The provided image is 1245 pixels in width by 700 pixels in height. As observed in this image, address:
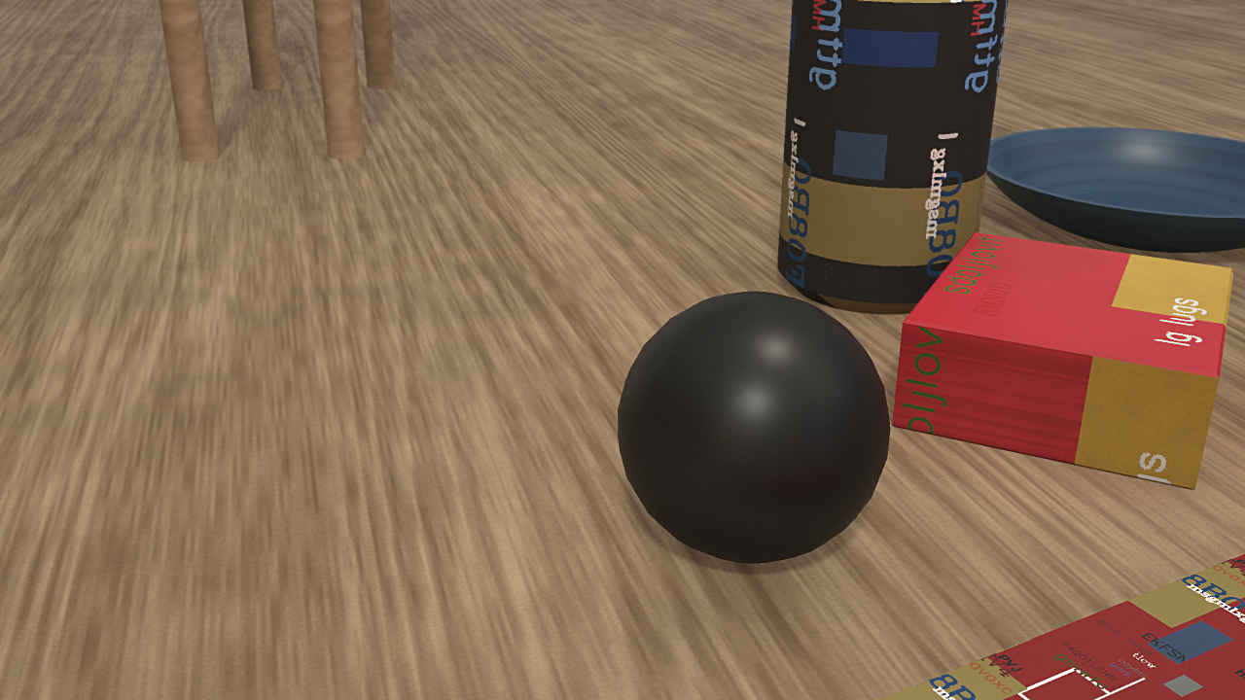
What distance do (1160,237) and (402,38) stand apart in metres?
0.632

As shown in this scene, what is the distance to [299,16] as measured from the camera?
101.4 centimetres

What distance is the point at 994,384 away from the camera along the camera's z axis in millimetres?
298

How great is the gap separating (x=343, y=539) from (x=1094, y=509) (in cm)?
17.1

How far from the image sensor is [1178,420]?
0.920 ft

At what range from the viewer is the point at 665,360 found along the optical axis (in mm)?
237

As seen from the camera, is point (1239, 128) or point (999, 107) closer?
point (1239, 128)

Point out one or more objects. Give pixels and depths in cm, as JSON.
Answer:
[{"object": "box", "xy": [1068, 356], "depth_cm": 28.7}, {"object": "bowl", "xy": [1127, 182], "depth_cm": 51.3}]

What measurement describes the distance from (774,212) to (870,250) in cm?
12.2

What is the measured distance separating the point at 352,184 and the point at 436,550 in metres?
0.305

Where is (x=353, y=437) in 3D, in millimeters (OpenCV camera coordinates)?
(-69, 23, 309)

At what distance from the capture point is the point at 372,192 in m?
0.519

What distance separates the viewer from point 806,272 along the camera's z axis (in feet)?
1.282

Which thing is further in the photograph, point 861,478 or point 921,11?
point 921,11

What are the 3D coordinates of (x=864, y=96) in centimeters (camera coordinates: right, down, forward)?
(7.2, -7.6, 35.8)

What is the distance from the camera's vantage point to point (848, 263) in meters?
0.380

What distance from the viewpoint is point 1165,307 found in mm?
311
